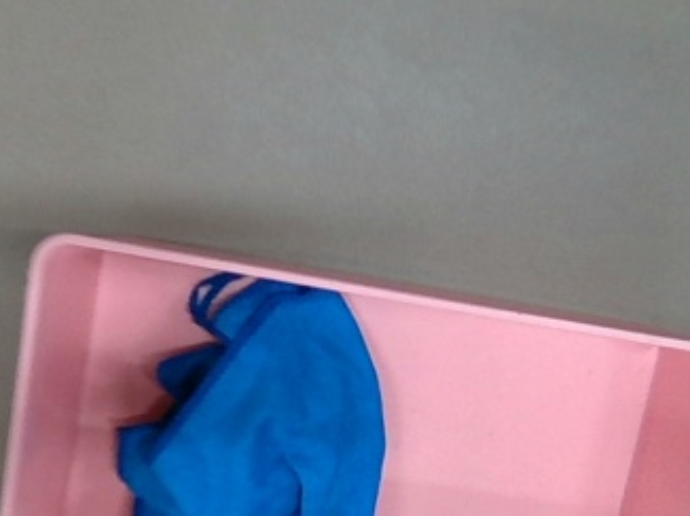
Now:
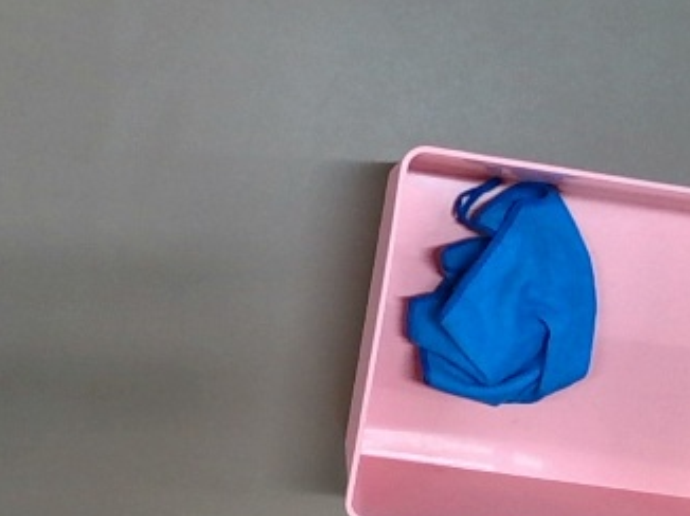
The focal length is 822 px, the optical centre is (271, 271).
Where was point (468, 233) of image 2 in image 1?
[208, 337]
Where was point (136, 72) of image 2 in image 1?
out of view
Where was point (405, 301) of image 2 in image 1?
[117, 427]
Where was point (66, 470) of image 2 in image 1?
out of view
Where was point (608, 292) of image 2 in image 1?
[406, 421]
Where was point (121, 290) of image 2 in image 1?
out of view
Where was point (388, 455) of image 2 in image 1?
out of view
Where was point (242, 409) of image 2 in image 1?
out of view
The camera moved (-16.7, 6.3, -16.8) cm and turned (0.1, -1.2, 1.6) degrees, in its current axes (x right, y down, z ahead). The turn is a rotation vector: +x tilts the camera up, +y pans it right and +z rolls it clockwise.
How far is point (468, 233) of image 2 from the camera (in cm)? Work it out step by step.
Same point in image 1: (208, 337)
Lens distortion: small
Corrected for the turn = (208, 337) rotated by (-0.1, 1.2, -1.6) degrees = (227, 340)
Shift in x = 227 - 468 = -241 px
Pixels from centre = 227 - 271 = -44 px
Depth = (focal length × move right - pixels from centre × move ahead) / shift = (822 × (-16.7) - (-44) × (-16.8)) / (-241) = (-13727.4 - 739.2) / (-241) = -14466.6 / (-241) = 60.0 cm
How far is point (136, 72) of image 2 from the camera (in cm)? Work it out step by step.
Same point in image 1: out of view, so can't triangulate
Depth by eye ≈ 58.5 cm
